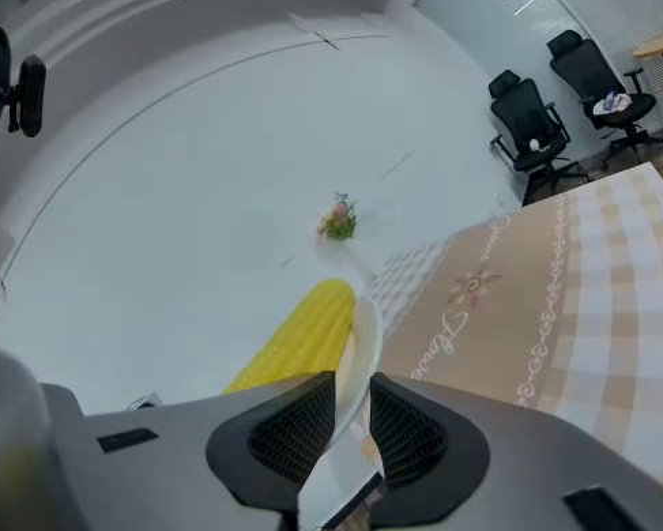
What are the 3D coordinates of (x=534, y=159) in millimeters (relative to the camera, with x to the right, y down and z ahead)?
(1667, -915, 1136)

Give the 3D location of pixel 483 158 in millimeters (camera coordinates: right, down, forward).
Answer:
(1261, -924, 1351)

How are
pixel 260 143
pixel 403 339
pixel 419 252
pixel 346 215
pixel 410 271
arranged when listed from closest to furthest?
pixel 403 339 → pixel 410 271 → pixel 419 252 → pixel 346 215 → pixel 260 143

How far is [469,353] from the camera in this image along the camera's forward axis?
241 mm

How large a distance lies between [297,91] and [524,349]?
4.515 ft

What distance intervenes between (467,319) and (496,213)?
1.516 metres

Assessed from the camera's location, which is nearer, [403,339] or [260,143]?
[403,339]

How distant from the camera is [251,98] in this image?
2.848 feet

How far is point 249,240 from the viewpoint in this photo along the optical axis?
0.777m

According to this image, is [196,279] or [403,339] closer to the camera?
[403,339]

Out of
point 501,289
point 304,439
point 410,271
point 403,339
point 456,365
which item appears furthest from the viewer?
point 410,271

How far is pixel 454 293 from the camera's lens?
374mm

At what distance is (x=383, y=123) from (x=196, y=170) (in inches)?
40.33

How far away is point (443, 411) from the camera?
59 millimetres

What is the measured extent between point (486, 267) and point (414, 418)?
0.397m

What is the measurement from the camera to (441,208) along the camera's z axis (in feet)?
3.561

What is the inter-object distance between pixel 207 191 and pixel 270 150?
32.2 centimetres

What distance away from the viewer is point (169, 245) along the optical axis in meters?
0.692

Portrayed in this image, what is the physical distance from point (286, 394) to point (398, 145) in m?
1.314

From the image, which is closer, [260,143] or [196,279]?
[196,279]

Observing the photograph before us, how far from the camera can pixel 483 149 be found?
54.39 inches

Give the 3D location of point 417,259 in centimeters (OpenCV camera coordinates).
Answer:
(29.2, -2.2, 66.6)

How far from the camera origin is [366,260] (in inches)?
33.48
